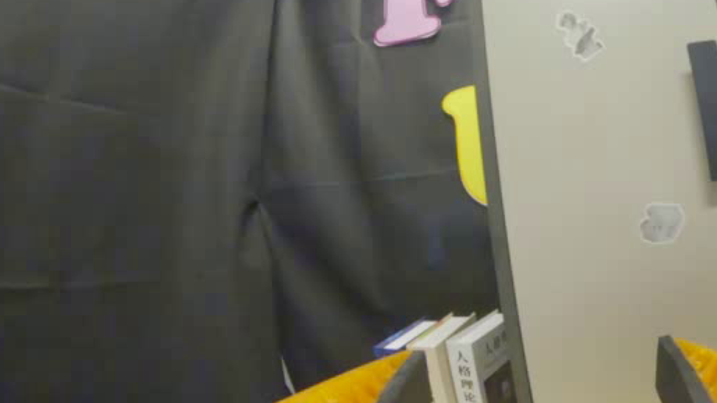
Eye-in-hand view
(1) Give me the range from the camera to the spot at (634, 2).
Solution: 35.0 cm
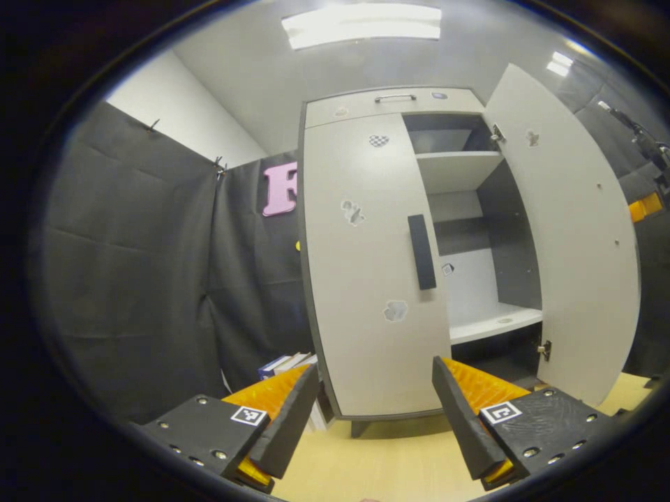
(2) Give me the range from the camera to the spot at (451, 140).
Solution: 57.8 cm
